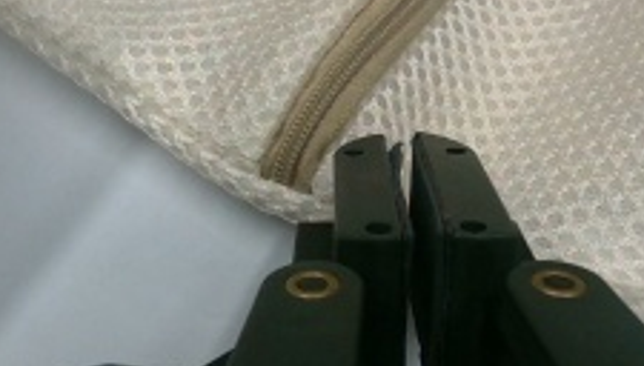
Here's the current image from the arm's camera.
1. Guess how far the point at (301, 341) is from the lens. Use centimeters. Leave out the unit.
6.4
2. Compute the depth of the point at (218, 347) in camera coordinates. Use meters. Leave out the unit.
0.109
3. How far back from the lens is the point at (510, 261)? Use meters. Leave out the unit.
0.078
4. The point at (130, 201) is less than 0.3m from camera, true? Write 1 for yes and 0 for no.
1
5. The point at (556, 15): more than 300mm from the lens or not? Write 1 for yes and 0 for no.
0
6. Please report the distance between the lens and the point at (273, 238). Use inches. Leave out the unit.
4.3
